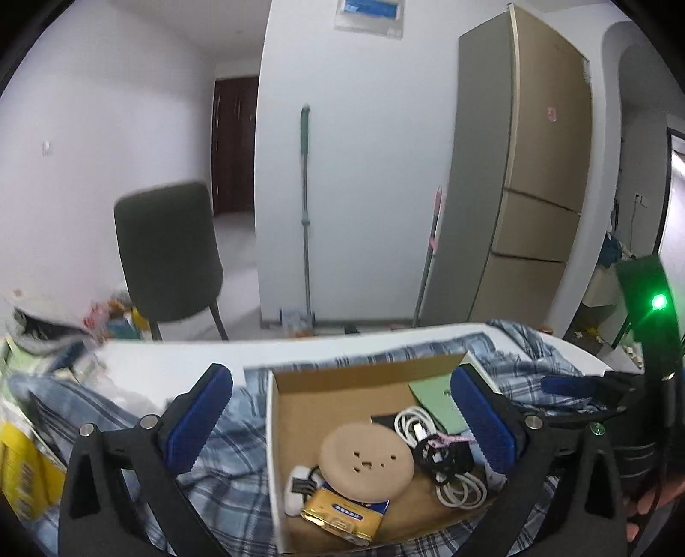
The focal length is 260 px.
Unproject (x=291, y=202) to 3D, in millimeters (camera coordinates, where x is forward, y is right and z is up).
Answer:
(1183, -237, 412)

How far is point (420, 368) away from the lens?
29.2 centimetres

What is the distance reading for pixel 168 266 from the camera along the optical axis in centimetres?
77.3

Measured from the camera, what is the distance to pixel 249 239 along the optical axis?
9.585 feet

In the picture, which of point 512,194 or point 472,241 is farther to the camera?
point 472,241

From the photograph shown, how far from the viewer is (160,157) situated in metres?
1.91

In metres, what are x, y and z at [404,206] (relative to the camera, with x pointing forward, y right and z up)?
(1.246, 0.313, 0.414)

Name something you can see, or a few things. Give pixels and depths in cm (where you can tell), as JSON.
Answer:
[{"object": "dark chair", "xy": [167, 253], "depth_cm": 74.5}, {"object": "yellow bag", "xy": [22, 463]}, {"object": "fridge", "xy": [527, 180], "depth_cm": 72.1}, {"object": "white table", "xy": [163, 358], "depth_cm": 29.6}, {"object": "open cardboard box", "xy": [364, 376], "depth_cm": 28.0}]

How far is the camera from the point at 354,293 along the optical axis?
145.8cm

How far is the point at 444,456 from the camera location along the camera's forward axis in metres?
0.18

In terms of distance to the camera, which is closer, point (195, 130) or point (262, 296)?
point (262, 296)

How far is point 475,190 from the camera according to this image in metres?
0.95

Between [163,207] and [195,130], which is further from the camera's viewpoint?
[195,130]

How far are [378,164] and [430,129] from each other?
1.095ft

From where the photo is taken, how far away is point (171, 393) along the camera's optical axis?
0.25 meters

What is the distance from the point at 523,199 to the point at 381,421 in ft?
3.08

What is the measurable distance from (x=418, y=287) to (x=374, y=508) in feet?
4.65

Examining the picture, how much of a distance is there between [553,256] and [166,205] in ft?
4.96
